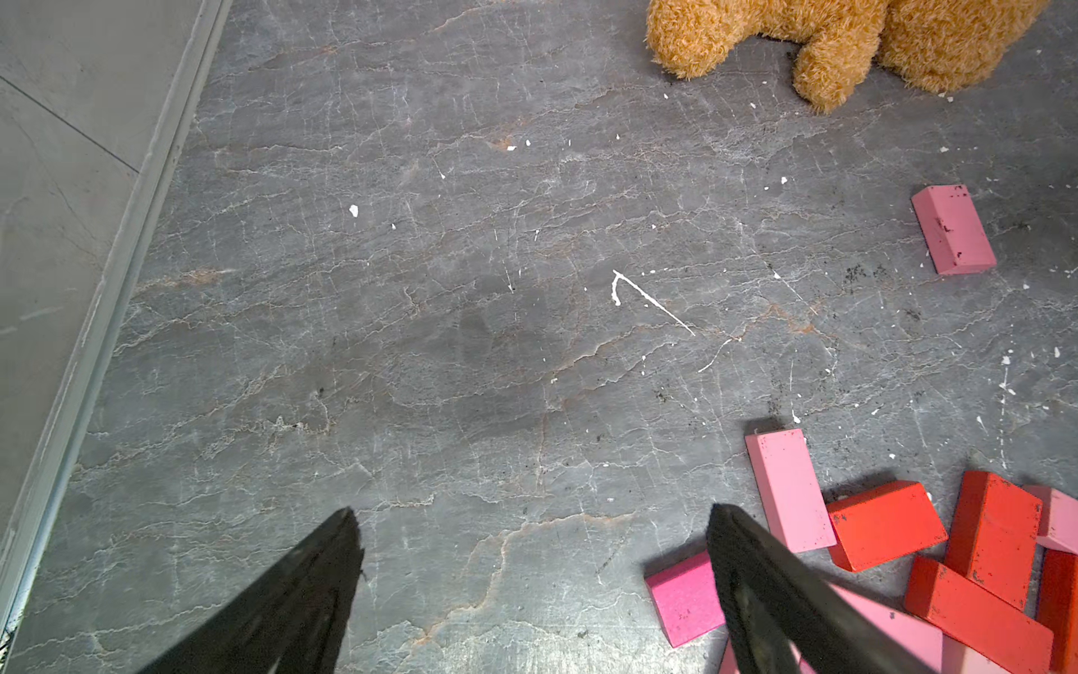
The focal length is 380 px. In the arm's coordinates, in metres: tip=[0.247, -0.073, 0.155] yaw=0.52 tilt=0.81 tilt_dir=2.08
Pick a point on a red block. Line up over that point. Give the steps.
Red block: at (885, 523)
Going straight down, the gripper lands at: (535, 494)
Gap right in the image ≈ 0.194 m
Gap up in the image ≈ -0.014 m
Image right, in the arm's axes = (cos(yaw), sin(yaw)) = (cos(0.52), sin(0.52)) = (0.868, 0.497)
Image up, in the arm's axes = (-sin(yaw), cos(yaw)) = (-0.497, 0.868)
Move = gap right × image right + gap up × image up = 0.194 × (0.868, 0.497) + (-0.014) × (-0.497, 0.868) = (0.175, 0.084) m
New position = tip + move = (0.247, -0.073) + (0.175, 0.084) = (0.422, 0.011) m
Length of the move = √(0.175² + 0.084²) = 0.194 m
Lined up to begin with (within 0.02 m)? 0.194 ≥ 0.02, so no
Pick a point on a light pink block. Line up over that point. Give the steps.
Light pink block: at (799, 523)
Going straight down, the gripper lands at: (535, 494)
Gap right in the image ≈ 0.146 m
Gap up in the image ≈ -0.015 m
Image right, in the arm's axes = (cos(yaw), sin(yaw)) = (cos(0.52), sin(0.52)) = (0.868, 0.497)
Image up, in the arm's axes = (-sin(yaw), cos(yaw)) = (-0.497, 0.868)
Move = gap right × image right + gap up × image up = 0.146 × (0.868, 0.497) + (-0.015) × (-0.497, 0.868) = (0.134, 0.060) m
New position = tip + move = (0.247, -0.073) + (0.134, 0.060) = (0.381, -0.013) m
Length of the move = √(0.134² + 0.060²) = 0.147 m
Lined up to begin with (within 0.02 m)? 0.147 ≥ 0.02, so no
